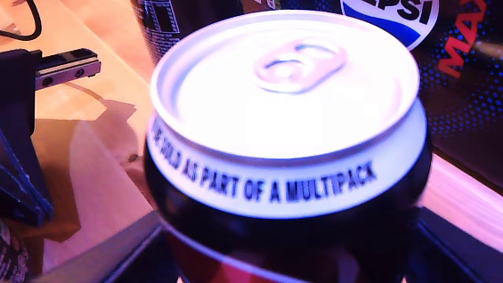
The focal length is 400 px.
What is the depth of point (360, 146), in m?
0.070
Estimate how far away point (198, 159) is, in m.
0.073
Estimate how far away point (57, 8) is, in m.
0.397
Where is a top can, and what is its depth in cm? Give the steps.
Location: (277, 84)
Endpoints: (151, 84), (418, 84)
Size in the image = 418 - 151 = 267 px
Actual size ≈ 5.4 cm
Depth = focal length × actual size / size in the image = 400 × 5.4 / 267 = 8.1 cm
